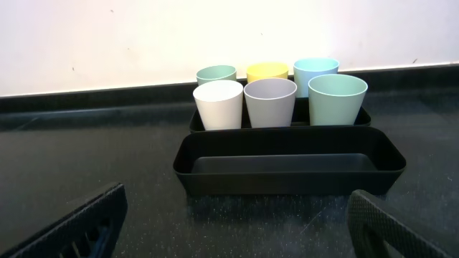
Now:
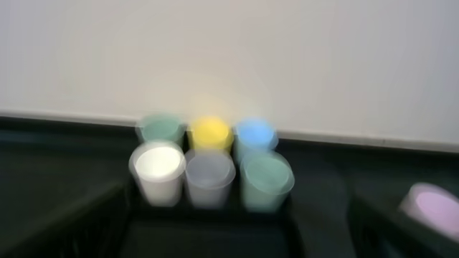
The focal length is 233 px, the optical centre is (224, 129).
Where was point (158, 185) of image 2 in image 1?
[218, 107]
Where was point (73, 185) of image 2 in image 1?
[140, 132]
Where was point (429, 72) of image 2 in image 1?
out of view
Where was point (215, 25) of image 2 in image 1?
out of view
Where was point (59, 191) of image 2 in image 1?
[129, 137]
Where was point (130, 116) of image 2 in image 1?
[187, 71]
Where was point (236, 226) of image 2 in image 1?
[306, 148]
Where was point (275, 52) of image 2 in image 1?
out of view
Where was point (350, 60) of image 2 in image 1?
out of view
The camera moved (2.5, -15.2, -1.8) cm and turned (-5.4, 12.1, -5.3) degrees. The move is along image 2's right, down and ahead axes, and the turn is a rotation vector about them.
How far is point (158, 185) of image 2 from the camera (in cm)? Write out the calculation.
Match in image 1: (218, 107)
Lens distortion: small
Corrected for the turn = (218, 107) rotated by (5.4, -12.1, 5.3) degrees = (171, 81)
Shift in y = 81 - 185 = -104 px
Pixels from centre = 81 - 129 = -48 px
Depth = (focal length × move down - pixels from centre × move ahead) / shift = (233 × (-15.2) - (-48) × (-1.8)) / (-104) = (-3541.6 - 86.4) / (-104) = -3628 / (-104) = 34.9 cm
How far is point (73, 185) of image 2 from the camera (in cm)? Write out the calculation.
Match in image 1: (140, 132)
Lens distortion: small
Corrected for the turn = (140, 132) rotated by (5.4, -12.1, 5.3) degrees = (79, 98)
Shift in y = 98 - 185 = -87 px
Pixels from centre = 98 - 129 = -31 px
Depth = (focal length × move down - pixels from centre × move ahead) / shift = (233 × (-15.2) - (-31) × (-1.8)) / (-87) = (-3541.6 - 55.8) / (-87) = -3597.4 / (-87) = 41.3 cm
